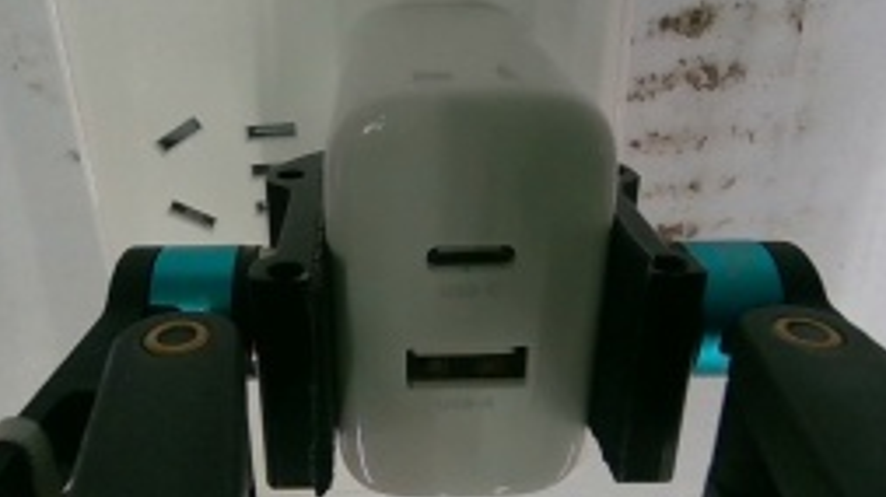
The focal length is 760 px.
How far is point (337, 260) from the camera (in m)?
0.085
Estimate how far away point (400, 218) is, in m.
0.081
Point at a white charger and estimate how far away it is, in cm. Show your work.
Location: (471, 180)
Endpoints: (330, 252), (604, 252)
Apparent size = 604 - 330 = 274 px
Physical size ≈ 3.0 cm
Depth = focal length * physical size / apparent size = 760 * 3.0 / 274 = 8.3 cm
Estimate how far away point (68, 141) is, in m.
0.147
